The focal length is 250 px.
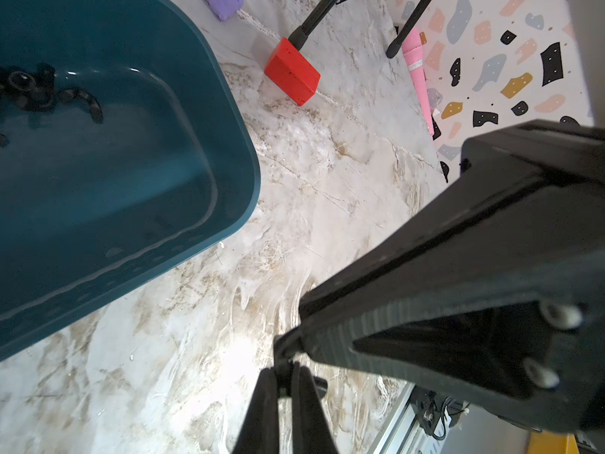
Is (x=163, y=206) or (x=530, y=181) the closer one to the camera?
(x=530, y=181)

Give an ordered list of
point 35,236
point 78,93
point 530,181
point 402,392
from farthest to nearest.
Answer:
point 402,392, point 78,93, point 35,236, point 530,181

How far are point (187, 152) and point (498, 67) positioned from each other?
21.77 inches

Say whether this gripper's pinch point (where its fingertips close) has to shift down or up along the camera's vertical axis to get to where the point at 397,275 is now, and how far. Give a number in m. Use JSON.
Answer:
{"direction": "up", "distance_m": 0.041}

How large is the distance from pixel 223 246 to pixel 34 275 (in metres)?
0.129

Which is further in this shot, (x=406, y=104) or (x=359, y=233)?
(x=406, y=104)

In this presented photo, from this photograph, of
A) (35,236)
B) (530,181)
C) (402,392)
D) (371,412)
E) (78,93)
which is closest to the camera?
(530,181)

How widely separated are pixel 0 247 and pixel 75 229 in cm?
3.8

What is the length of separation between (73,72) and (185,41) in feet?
0.273

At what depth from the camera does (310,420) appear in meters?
0.065

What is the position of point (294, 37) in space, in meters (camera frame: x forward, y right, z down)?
(0.304, -0.010, -0.205)

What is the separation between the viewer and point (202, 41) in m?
0.177

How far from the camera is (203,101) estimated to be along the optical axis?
0.202 metres

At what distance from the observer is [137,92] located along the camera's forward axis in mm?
203

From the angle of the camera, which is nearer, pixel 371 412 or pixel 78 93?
pixel 78 93

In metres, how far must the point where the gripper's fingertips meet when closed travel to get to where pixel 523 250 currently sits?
0.081

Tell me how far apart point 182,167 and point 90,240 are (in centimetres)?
8.7

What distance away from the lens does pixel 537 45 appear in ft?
1.467

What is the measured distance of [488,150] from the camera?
94 mm

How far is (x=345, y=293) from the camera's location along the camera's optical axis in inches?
3.23

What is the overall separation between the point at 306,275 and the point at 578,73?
518 millimetres

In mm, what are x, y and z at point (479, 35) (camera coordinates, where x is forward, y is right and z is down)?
(483, 308, -314)

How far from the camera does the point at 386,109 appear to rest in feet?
1.444

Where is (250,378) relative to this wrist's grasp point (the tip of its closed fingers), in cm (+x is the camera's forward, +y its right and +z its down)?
(14.0, -4.3, 8.0)

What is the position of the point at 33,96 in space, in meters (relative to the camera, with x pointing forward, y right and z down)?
(0.157, -0.176, -0.080)

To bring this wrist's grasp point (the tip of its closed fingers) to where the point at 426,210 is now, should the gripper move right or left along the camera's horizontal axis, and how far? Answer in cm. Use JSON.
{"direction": "right", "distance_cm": 4.6}

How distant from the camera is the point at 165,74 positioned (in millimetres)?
207
